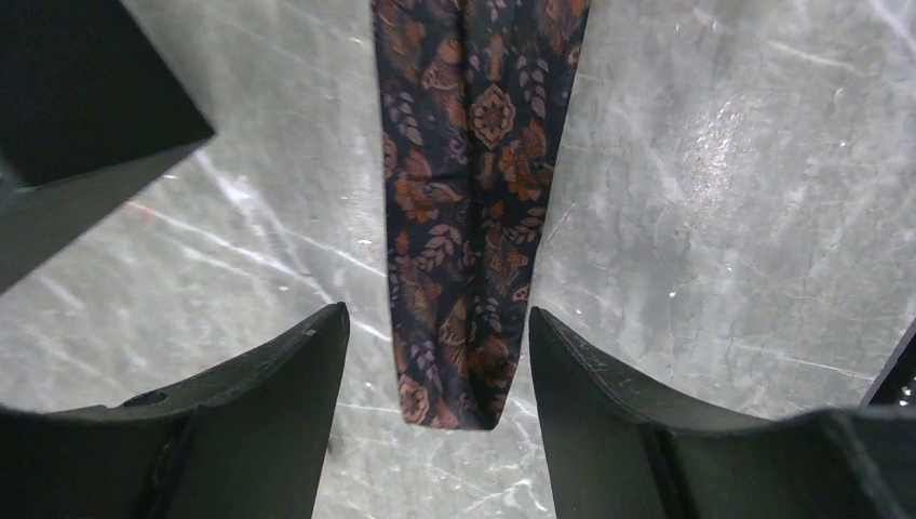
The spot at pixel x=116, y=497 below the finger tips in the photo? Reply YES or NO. YES.
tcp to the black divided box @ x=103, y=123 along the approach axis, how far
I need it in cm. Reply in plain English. The approach depth from the fingertips to the black divided box @ x=103, y=123 is about 4.4 cm.
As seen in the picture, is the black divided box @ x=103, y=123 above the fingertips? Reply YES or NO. YES.
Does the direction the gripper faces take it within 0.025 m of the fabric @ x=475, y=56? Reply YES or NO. NO
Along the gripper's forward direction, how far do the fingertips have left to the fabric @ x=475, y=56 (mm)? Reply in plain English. Projected onto the approach axis, the distance from the fingertips to the fabric @ x=475, y=56 comes to 66 mm.
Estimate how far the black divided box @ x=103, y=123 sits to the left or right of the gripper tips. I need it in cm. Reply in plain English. Laterally, the black divided box @ x=103, y=123 lies away from the gripper tips by 10.6 cm to the left.
